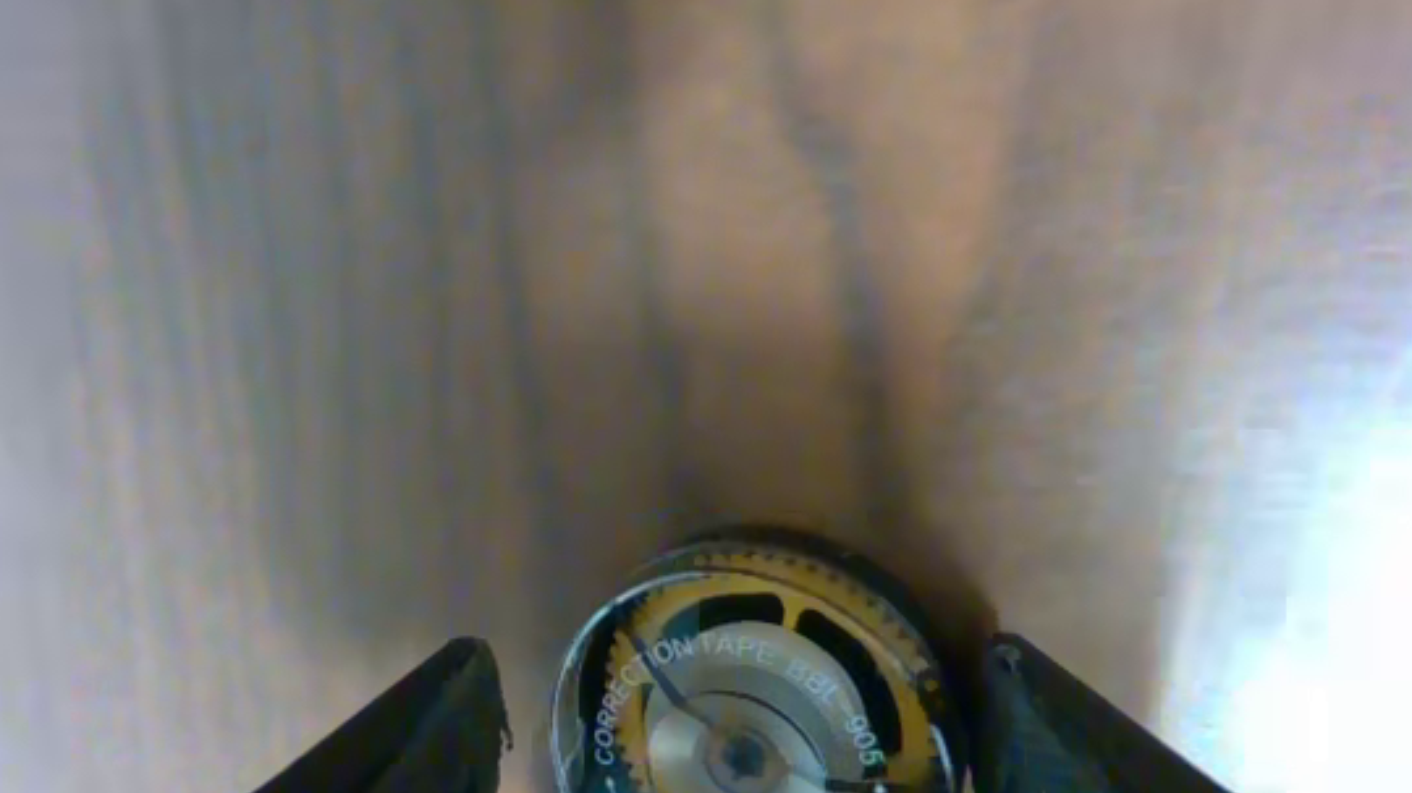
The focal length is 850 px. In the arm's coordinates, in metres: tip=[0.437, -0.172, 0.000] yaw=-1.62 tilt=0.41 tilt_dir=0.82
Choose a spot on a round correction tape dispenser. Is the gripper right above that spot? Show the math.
Round correction tape dispenser: pixel (755, 710)
Spot straight below the gripper: (731, 705)
Gap right in the picture ≈ 0.005 m
Gap up in the picture ≈ 0.003 m
Picture right, in the arm's axes = (cos(yaw), sin(yaw)) = (cos(-1.62), sin(-1.62)) = (-0.049, -0.999)
Picture up, in the arm's axes = (-sin(yaw), cos(yaw)) = (0.999, -0.049)
Move = gap right × picture right + gap up × picture up = 0.005 × (-0.049, -0.999) + 0.003 × (0.999, -0.049) = (0.003, -0.005) m
Target = tip + move = (0.437, -0.172) + (0.003, -0.005) = (0.440, -0.177) m
Distance to move = √(0.003² + (-0.005)²) = 0.006 m
Lined up (within 0.02 m)? 0.006 < 0.02, so yes
